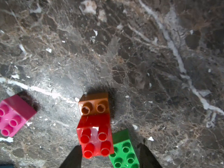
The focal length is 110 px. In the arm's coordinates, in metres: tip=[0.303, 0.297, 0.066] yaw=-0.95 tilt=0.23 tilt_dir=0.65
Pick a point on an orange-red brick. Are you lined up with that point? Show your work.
Orange-red brick: pixel (94, 135)
Spot straight below the gripper: (109, 141)
Offset right in the picture ≈ -0.014 m
Offset up in the picture ≈ 0.005 m
Picture right, in the arm's axes = (cos(yaw), sin(yaw)) = (cos(-0.95), sin(-0.95)) = (0.582, -0.813)
Picture up, in the arm's axes = (-sin(yaw), cos(yaw)) = (0.813, 0.582)
Move = offset right × picture right + offset up × picture up = -0.014 × (0.582, -0.813) + 0.005 × (0.813, 0.582) = (-0.004, 0.014) m
Goal = tip + move = (0.303, 0.297) + (-0.004, 0.014) = (0.299, 0.311) m
Distance to move = √((-0.004)² + 0.014²) = 0.015 m
Lined up (within 0.02 m)? 0.015 < 0.02, so yes
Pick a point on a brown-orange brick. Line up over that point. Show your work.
Brown-orange brick: pixel (94, 103)
Spot straight below the gripper: (109, 141)
Offset right in the picture ≈ -0.017 m
Offset up in the picture ≈ 0.028 m
Picture right, in the arm's axes = (cos(yaw), sin(yaw)) = (cos(-0.95), sin(-0.95)) = (0.582, -0.813)
Picture up, in the arm's axes = (-sin(yaw), cos(yaw)) = (0.813, 0.582)
Move = offset right × picture right + offset up × picture up = -0.017 × (0.582, -0.813) + 0.028 × (0.813, 0.582) = (0.013, 0.030) m
Goal = tip + move = (0.303, 0.297) + (0.013, 0.030) = (0.316, 0.327) m
Distance to move = √(0.013² + 0.030²) = 0.033 m
Already lined up (within 0.02 m)? 0.033 ≥ 0.02, so no
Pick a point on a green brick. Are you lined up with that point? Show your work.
Green brick: pixel (125, 159)
Spot straight below the gripper: (109, 141)
Offset right in the picture ≈ 0.020 m
Offset up in the picture ≈ -0.040 m
Picture right, in the arm's axes = (cos(yaw), sin(yaw)) = (cos(-0.95), sin(-0.95)) = (0.582, -0.813)
Picture up, in the arm's axes = (-sin(yaw), cos(yaw)) = (0.813, 0.582)
Move = offset right × picture right + offset up × picture up = 0.020 × (0.582, -0.813) + (-0.040) × (0.813, 0.582) = (-0.021, -0.040) m
Goal = tip + move = (0.303, 0.297) + (-0.021, -0.040) = (0.282, 0.257) m
Distance to move = √((-0.021)² + (-0.040)²) = 0.045 m
Lined up (within 0.02 m)? 0.045 ≥ 0.02, so no
